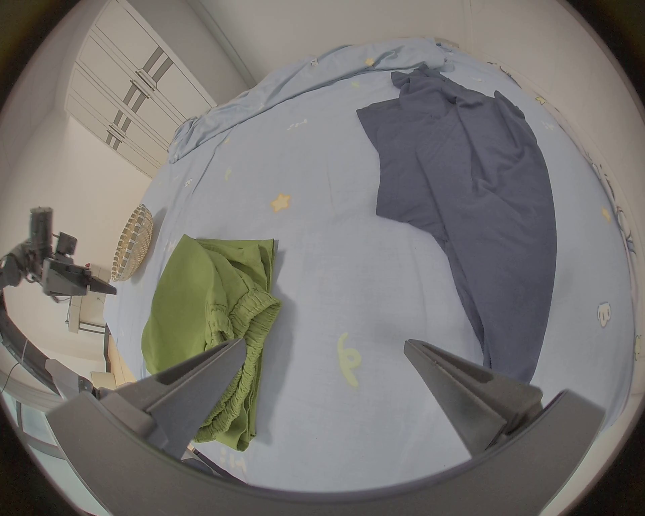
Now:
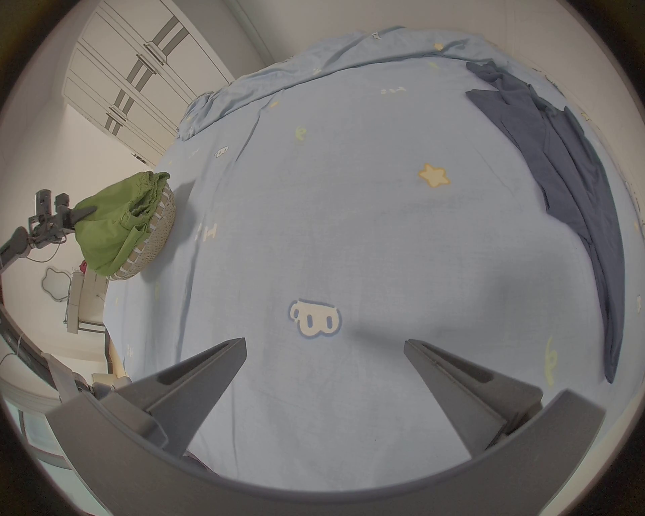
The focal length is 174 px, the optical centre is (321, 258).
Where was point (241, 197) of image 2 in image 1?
[188, 222]
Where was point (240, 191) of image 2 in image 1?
[189, 218]
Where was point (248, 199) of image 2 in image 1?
[191, 224]
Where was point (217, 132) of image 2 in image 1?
[190, 162]
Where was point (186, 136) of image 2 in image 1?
[173, 160]
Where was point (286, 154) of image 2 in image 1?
[215, 191]
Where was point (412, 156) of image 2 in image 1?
[273, 189]
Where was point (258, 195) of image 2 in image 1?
[196, 221]
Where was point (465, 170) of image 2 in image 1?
[303, 194]
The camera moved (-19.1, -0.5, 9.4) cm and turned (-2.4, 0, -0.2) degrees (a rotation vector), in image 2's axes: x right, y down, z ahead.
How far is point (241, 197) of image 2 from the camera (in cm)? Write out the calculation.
In image 1: (188, 222)
Lens distortion: too large to triangulate
Depth by eye ≈ 25.1 cm
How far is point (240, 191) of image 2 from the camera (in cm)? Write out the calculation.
In image 1: (189, 218)
Lens distortion: too large to triangulate
Depth by eye ≈ 25.8 cm
